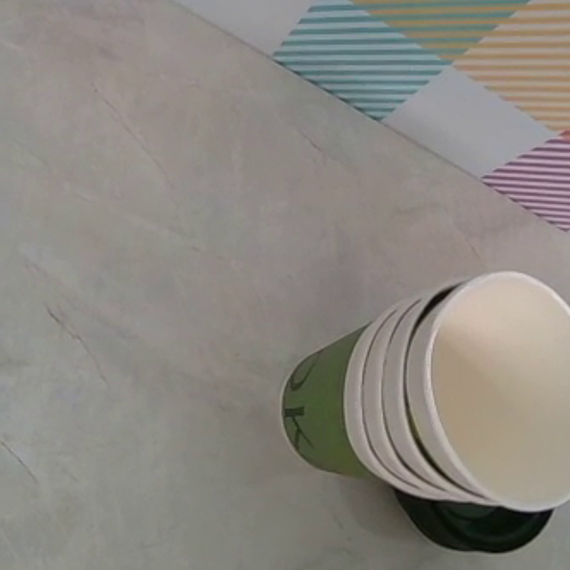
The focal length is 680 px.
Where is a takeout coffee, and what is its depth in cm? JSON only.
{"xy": [505, 394], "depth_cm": 30.2}
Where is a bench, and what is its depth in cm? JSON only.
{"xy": [9, 249], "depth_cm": 33.7}
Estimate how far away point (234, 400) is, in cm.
36.4
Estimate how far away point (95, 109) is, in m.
0.38
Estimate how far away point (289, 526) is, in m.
0.36
